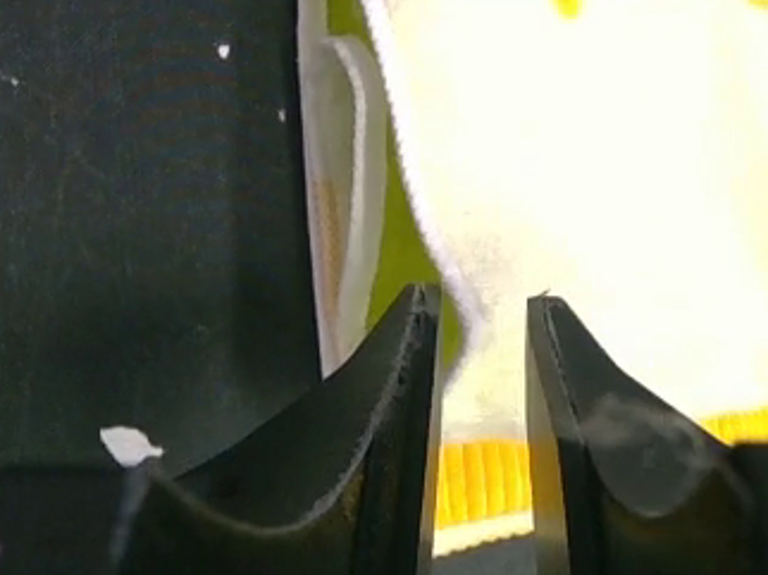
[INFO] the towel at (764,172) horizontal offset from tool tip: right by 0.074 m
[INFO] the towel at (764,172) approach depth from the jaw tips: 0.085 m
